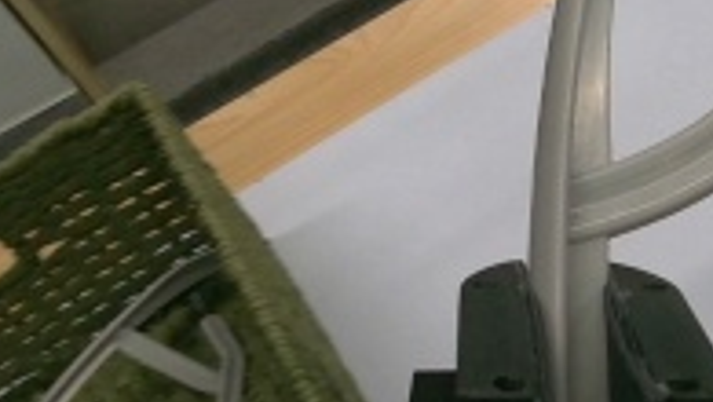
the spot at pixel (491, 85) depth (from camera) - 44.8 cm.
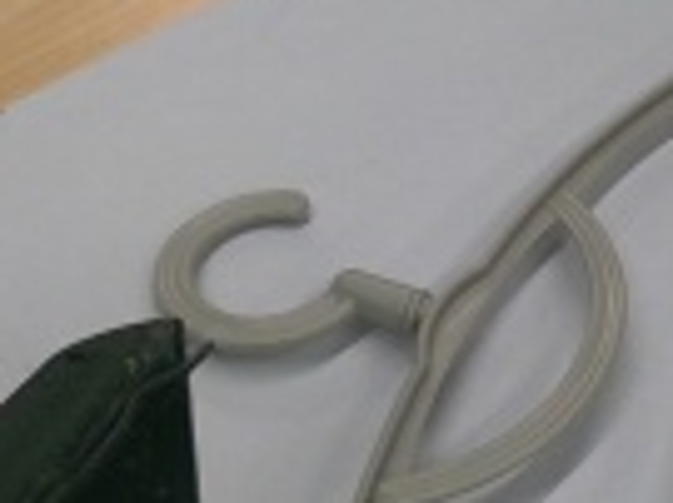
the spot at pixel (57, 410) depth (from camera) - 8.2 cm.
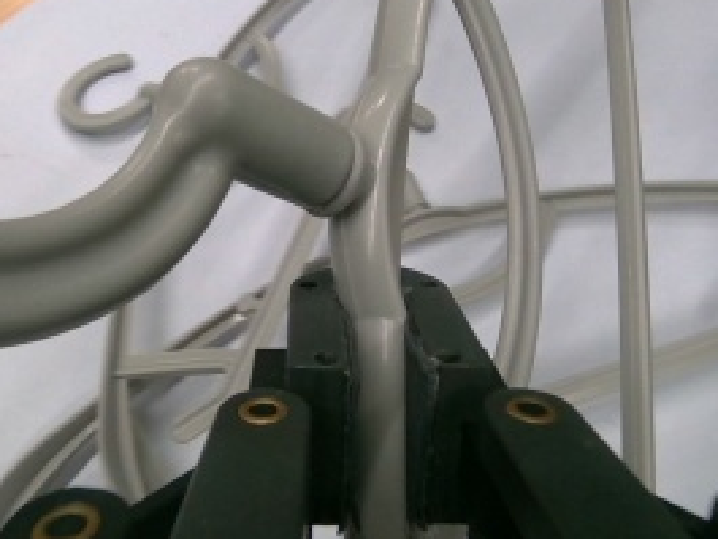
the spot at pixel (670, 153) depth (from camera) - 30.5 cm.
